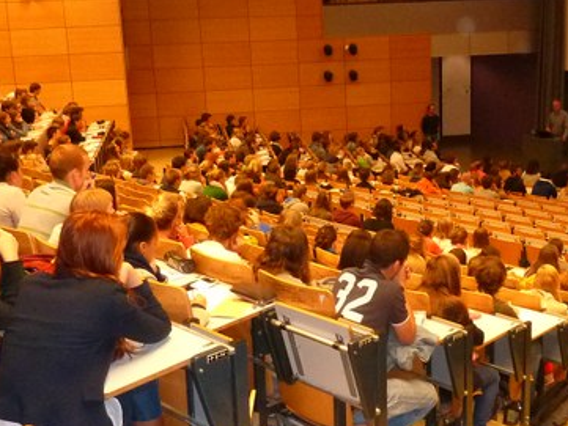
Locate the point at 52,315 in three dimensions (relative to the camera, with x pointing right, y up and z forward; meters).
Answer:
(-0.76, -0.34, 3.09)

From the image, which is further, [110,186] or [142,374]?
[110,186]

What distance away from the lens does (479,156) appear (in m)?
20.7

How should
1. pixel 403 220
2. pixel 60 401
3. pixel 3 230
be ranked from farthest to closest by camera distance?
1. pixel 403 220
2. pixel 3 230
3. pixel 60 401

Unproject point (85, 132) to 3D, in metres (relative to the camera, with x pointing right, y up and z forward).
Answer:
(-3.05, 1.24, 14.36)

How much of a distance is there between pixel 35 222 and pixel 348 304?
7.27ft

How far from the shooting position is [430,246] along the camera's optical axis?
320 inches

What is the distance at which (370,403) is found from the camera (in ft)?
13.9

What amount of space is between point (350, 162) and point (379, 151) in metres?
1.78

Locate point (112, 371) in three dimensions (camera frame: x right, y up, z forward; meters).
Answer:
(-0.59, -0.55, 3.21)

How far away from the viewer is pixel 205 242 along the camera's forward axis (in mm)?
5662

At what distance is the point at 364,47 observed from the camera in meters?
19.6

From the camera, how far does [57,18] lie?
55.2ft

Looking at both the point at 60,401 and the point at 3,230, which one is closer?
the point at 60,401

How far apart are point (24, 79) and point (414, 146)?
751 centimetres

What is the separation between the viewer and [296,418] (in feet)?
16.3

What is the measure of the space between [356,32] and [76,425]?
1736 centimetres

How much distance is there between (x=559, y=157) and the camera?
18900mm

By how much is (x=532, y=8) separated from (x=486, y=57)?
1.95m

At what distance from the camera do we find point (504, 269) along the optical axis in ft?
21.8

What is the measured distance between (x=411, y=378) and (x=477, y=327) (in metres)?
0.79

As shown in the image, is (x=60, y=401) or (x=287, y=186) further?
(x=287, y=186)

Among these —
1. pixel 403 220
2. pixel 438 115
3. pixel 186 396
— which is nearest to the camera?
pixel 186 396
